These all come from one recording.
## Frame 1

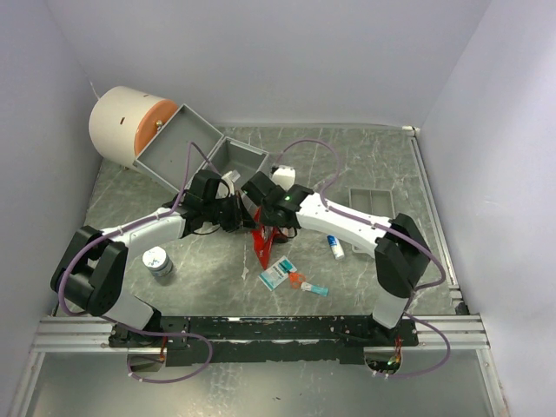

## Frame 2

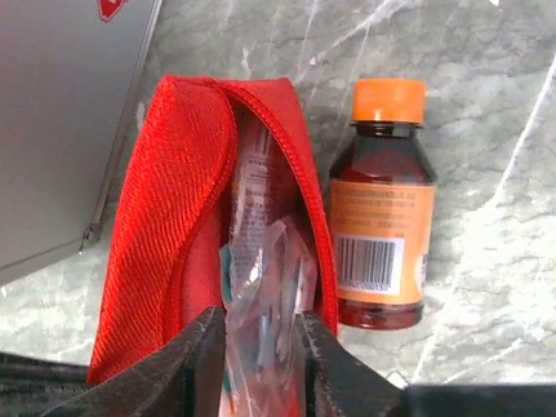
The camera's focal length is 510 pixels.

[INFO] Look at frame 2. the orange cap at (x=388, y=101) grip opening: 15 mm
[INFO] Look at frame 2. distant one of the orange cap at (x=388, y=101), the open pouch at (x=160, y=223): the orange cap
